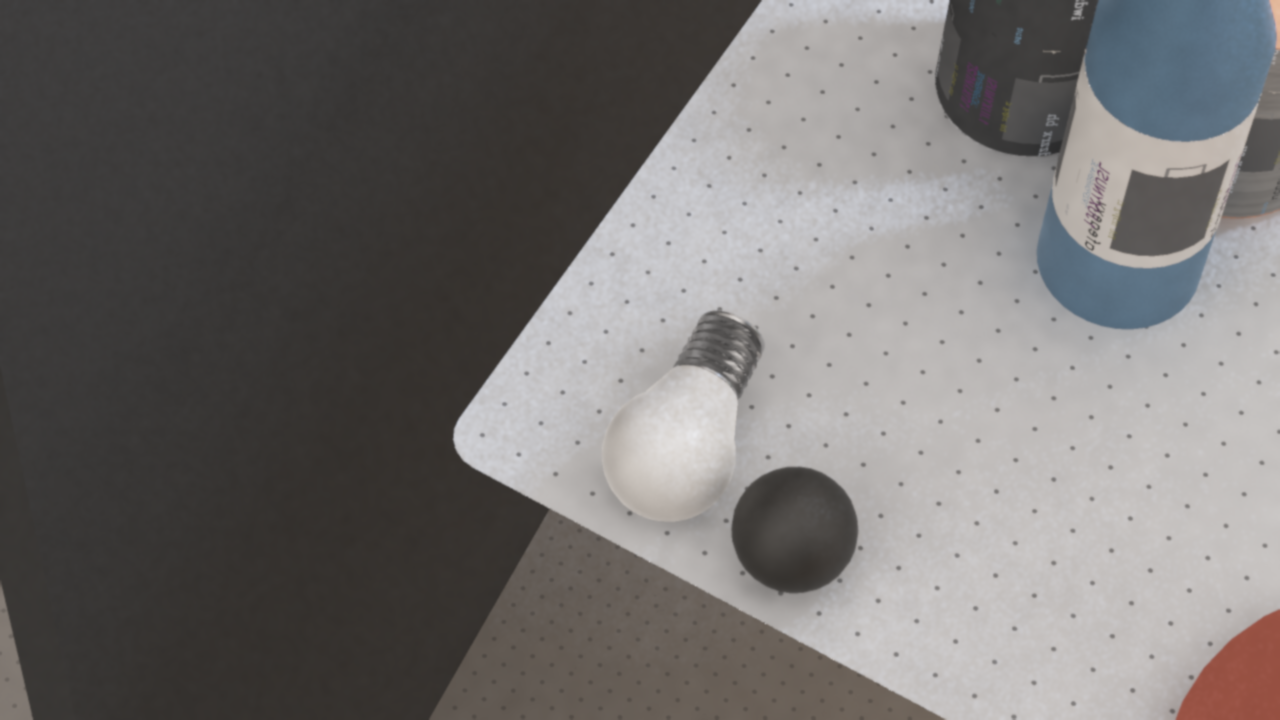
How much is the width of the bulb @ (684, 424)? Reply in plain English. Approximately 37 mm.
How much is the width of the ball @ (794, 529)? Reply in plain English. Approximately 42 mm.
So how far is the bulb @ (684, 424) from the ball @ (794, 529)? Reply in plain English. Looks like 52 mm.
